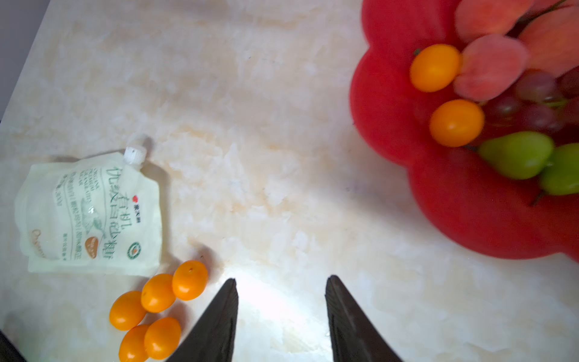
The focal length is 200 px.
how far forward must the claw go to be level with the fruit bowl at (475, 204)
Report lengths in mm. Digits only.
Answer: 54
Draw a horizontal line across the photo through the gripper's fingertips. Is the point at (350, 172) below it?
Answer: no
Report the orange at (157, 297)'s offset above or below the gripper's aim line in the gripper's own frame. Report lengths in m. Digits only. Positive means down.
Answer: 0.104
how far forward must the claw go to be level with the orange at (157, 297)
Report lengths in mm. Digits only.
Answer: 65
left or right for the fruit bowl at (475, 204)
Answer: right
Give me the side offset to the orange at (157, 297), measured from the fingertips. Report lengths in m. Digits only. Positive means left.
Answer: 0.120
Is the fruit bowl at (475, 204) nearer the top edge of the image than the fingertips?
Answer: yes
